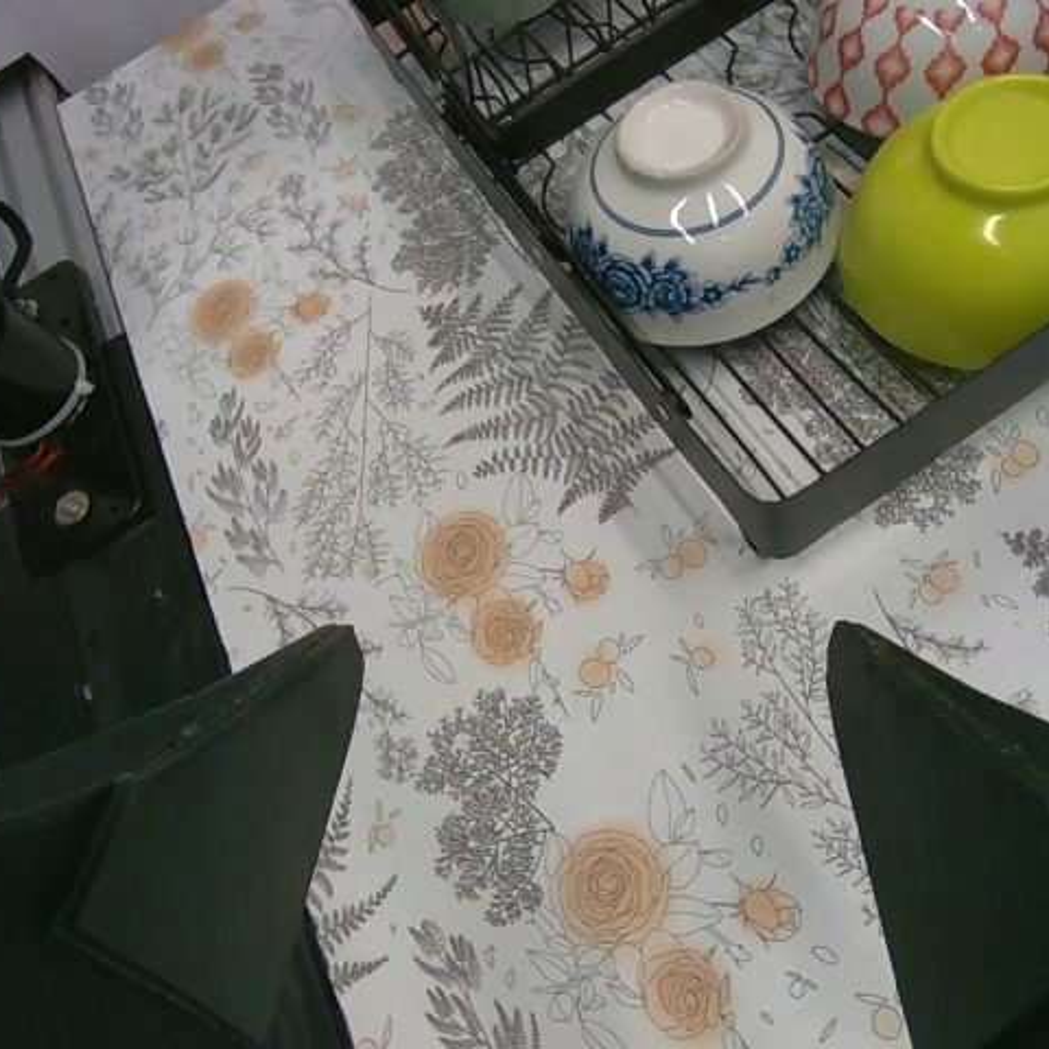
With the gripper opened to 18 cm, will the blue bowl near column 696, row 208 fit between the fingers?
Yes.
I want to know how far the lime bowl near column 1004, row 208 is from the camera. Use a full sentence.
The distance from the camera to the lime bowl near column 1004, row 208 comes out to 27.7 cm.
